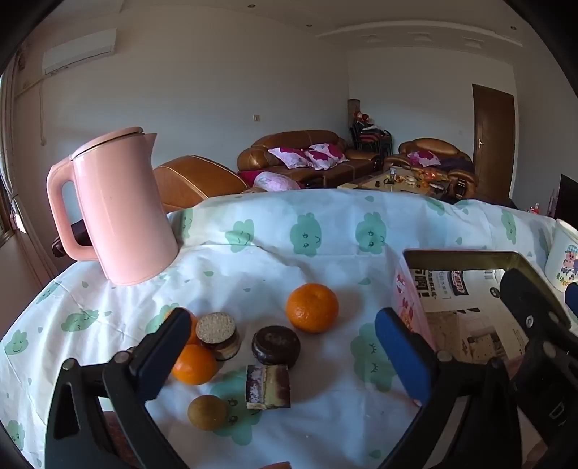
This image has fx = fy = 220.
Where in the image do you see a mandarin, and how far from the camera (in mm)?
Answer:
<312, 307>, 177 millimetres
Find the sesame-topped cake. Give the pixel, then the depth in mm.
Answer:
<218, 333>, 161 millimetres
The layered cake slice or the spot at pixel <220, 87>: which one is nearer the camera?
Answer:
the layered cake slice
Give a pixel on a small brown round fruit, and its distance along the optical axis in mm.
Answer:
<207, 411>, 110 millimetres
